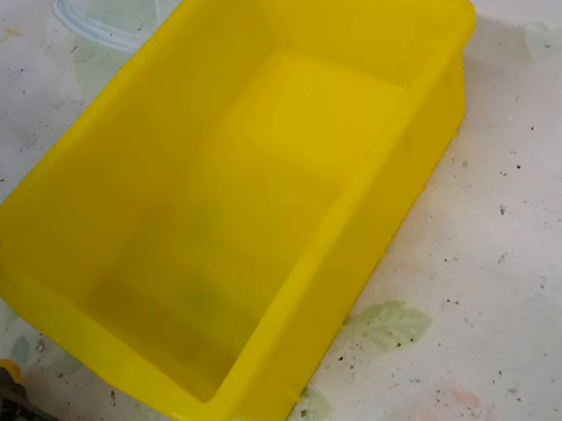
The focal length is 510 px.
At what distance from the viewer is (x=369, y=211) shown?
24.7 cm

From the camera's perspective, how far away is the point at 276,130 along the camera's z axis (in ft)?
1.215

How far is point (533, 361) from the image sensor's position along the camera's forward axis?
235 millimetres

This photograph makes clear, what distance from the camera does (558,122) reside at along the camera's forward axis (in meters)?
0.298

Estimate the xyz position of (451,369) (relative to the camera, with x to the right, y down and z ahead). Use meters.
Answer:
(0.090, 0.080, 0.249)

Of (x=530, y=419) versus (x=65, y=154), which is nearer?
(x=530, y=419)

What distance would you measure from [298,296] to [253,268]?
0.104m

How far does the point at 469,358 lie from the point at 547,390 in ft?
0.140

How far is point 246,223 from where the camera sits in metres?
0.341

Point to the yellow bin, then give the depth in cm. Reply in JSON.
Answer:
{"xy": [238, 172], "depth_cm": 36.4}

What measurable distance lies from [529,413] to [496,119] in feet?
0.584

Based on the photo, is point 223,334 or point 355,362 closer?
point 355,362

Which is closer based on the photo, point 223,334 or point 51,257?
point 223,334

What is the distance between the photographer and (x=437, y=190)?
306mm

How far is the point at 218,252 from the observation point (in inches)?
13.29

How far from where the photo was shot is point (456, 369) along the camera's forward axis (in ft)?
0.815

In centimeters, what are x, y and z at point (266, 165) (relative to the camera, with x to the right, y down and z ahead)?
(-0.6, -2.7, 35.9)

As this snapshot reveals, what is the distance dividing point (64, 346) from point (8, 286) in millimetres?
49
